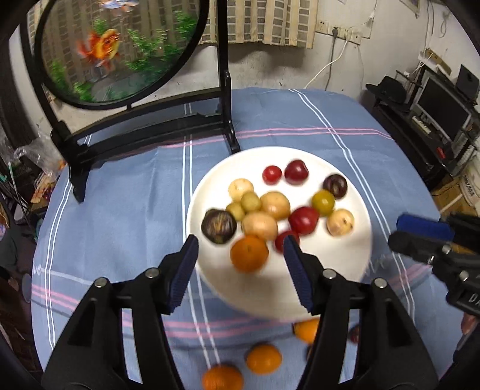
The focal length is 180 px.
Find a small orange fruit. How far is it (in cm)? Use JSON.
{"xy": [249, 253], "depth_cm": 19.4}
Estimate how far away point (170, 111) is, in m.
0.42
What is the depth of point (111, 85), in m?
0.21
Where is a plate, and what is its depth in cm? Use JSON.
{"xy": [265, 293], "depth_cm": 19.3}
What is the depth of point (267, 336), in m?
0.17
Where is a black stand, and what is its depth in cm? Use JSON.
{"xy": [172, 127], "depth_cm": 32.0}
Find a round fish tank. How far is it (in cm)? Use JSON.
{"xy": [142, 50], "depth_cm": 18.7}
